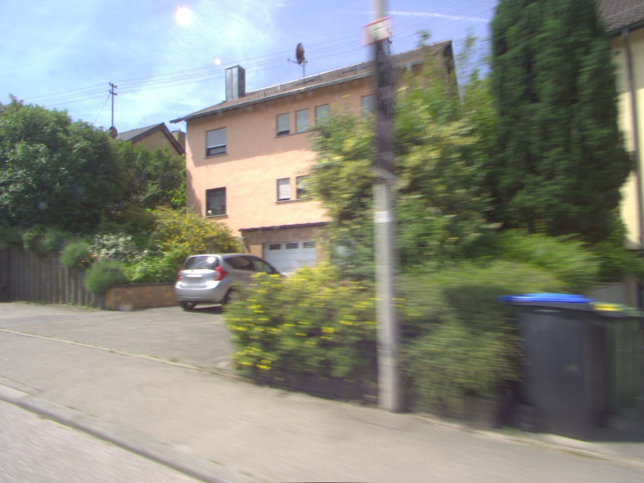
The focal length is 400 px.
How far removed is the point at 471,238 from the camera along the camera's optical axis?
216 inches

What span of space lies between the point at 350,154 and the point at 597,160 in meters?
3.75

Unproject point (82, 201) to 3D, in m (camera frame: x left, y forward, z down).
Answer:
(7.63, 12.66, -1.24)

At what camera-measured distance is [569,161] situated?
19.6 ft

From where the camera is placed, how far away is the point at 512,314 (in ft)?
11.4

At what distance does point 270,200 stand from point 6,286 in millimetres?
9683

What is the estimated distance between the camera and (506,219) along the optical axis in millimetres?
6475

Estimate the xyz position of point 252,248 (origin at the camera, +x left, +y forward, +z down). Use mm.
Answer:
(2693, 15483, 280)

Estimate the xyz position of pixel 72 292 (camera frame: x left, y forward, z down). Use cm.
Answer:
(700, 1110, 138)

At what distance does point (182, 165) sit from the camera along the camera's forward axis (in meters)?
19.7

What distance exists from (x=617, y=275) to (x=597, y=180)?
445 cm

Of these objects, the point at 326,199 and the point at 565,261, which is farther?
the point at 326,199

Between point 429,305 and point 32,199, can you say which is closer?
point 429,305

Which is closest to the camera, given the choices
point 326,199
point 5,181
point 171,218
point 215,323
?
point 326,199

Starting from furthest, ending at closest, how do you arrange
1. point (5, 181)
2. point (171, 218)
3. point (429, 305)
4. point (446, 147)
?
point (171, 218), point (5, 181), point (446, 147), point (429, 305)

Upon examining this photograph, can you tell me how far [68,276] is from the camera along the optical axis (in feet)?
36.5

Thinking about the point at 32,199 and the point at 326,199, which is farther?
the point at 32,199

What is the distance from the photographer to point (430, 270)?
477 centimetres

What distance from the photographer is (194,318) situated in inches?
356

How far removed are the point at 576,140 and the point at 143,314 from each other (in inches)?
375

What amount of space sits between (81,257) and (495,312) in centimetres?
1098

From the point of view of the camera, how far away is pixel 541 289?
401cm

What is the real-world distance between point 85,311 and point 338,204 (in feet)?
24.9
